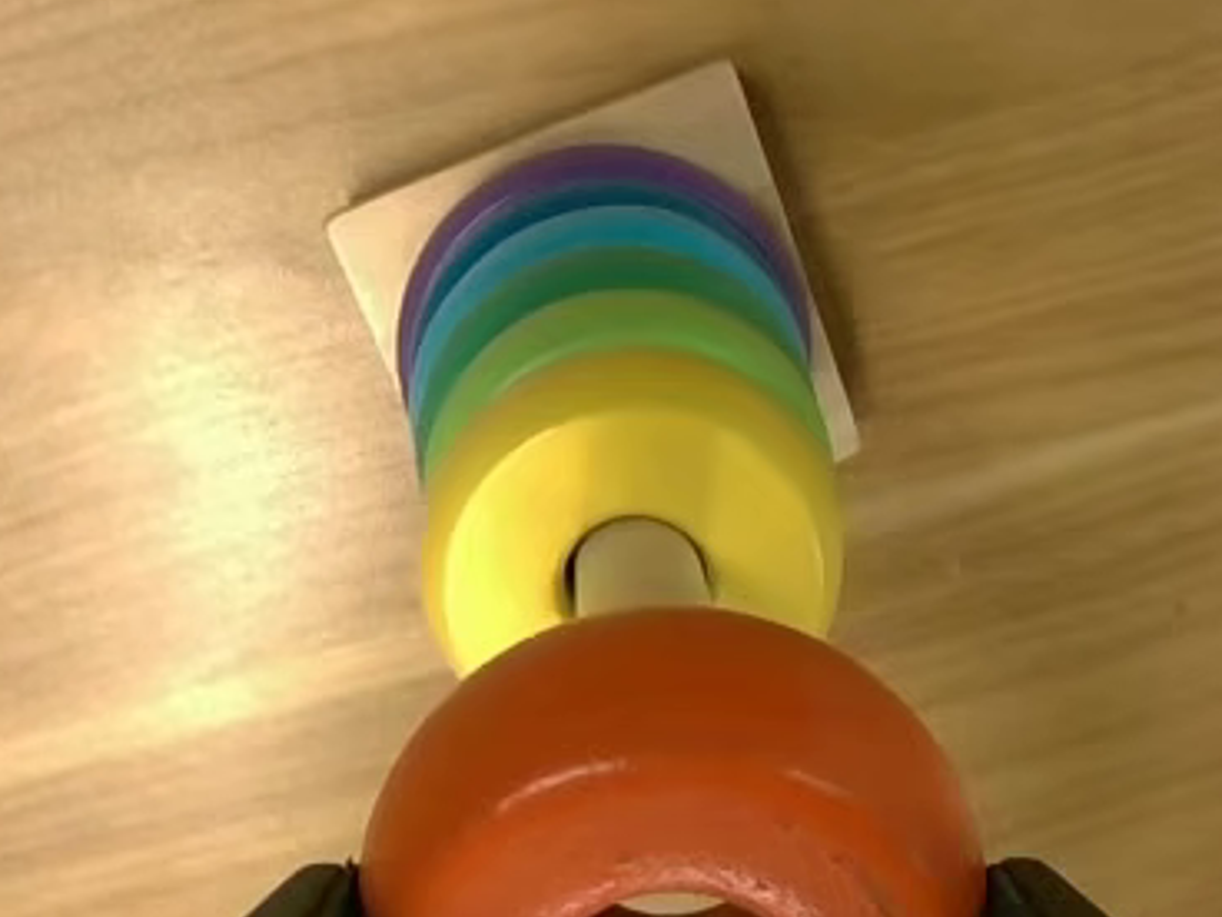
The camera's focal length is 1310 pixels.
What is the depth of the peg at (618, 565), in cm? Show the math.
True size ≈ 1.5 cm
Edge pixels: (568, 570), (700, 558)
Size in pixels = sqrt((700 - 568)^2 + (570 - 558)^2) = 133 px
Depth = focal length * true size / size in pixels = 1310 * 1.5 / 133 = 14.8 cm
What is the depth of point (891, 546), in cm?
29.9
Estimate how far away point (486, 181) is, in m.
0.240
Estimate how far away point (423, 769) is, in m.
0.085
